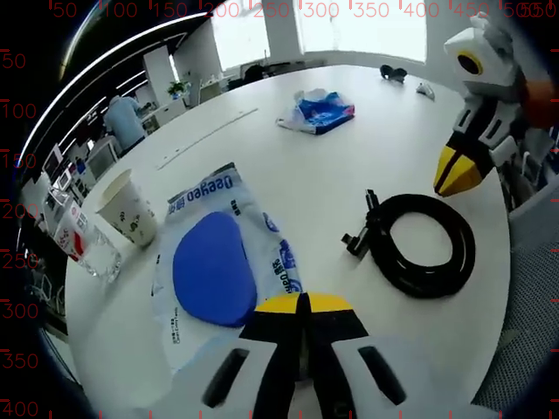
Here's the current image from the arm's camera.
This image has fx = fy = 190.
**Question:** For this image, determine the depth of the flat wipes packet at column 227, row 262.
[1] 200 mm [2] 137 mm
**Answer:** [2]

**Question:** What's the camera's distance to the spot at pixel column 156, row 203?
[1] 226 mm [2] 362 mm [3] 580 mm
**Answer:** [1]

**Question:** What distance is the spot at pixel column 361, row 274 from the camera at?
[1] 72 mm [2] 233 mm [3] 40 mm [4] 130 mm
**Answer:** [4]

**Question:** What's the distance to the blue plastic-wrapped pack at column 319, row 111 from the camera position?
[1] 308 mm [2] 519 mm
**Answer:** [1]

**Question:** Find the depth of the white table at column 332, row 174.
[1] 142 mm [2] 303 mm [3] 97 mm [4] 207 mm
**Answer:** [4]

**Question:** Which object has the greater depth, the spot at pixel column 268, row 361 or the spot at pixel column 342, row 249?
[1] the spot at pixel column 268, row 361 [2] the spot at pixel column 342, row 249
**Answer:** [2]

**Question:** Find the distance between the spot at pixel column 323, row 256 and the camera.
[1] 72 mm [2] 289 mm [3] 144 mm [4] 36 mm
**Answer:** [3]

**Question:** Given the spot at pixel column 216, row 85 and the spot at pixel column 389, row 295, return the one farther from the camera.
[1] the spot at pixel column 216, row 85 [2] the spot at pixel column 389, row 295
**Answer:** [1]

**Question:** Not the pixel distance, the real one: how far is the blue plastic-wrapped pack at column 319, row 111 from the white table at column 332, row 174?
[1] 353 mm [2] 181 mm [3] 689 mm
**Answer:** [2]

